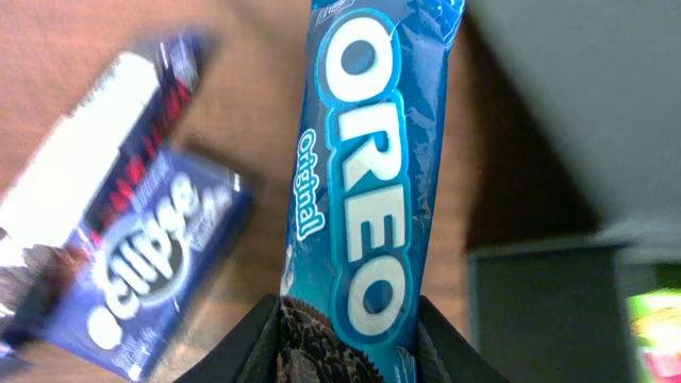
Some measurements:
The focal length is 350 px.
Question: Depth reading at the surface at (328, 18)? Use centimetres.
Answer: ~9.2 cm

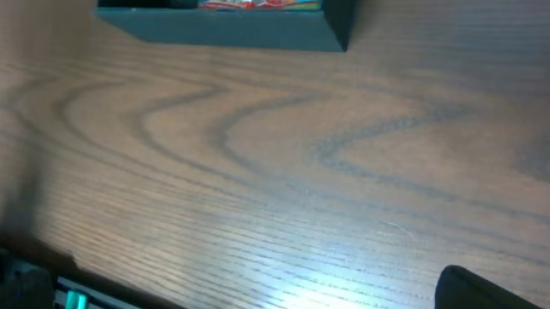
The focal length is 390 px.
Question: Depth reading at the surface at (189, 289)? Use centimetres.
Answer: ~34.8 cm

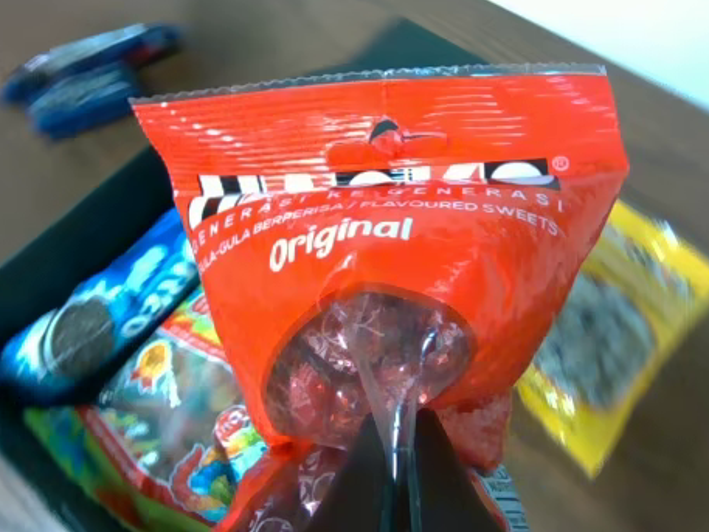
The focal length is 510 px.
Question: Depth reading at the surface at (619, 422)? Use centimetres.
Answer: ~28.2 cm

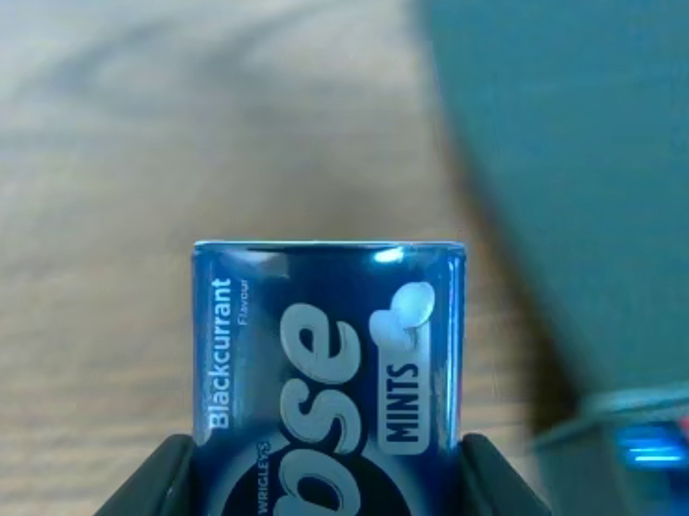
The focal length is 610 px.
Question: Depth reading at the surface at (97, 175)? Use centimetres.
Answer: ~28.6 cm

